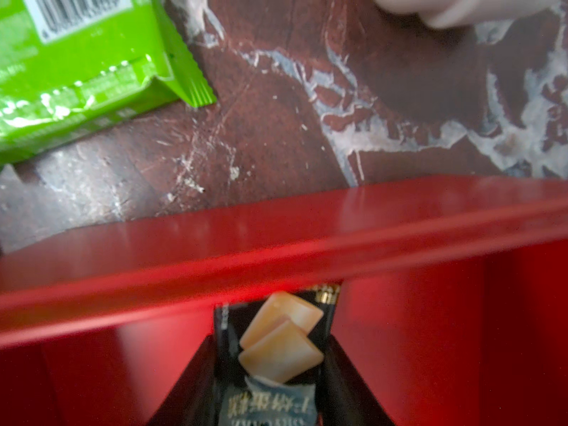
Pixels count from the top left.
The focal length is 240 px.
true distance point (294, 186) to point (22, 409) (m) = 0.117
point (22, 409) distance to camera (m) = 0.074
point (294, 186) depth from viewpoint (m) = 0.094
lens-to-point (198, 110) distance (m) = 0.083
